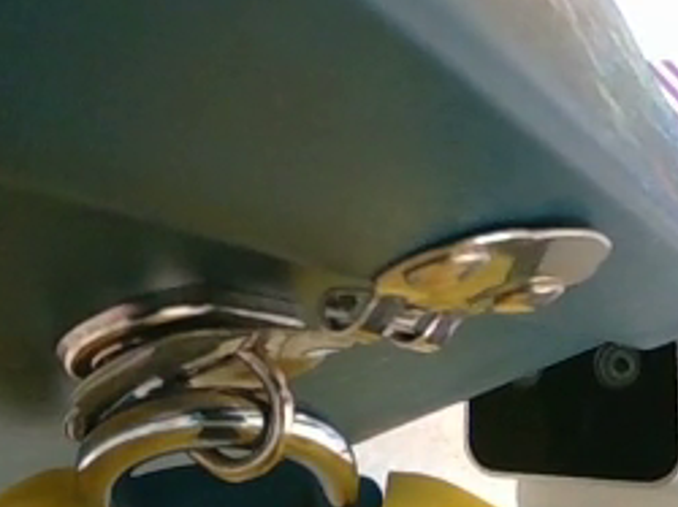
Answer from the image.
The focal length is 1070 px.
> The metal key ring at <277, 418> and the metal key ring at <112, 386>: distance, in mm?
13
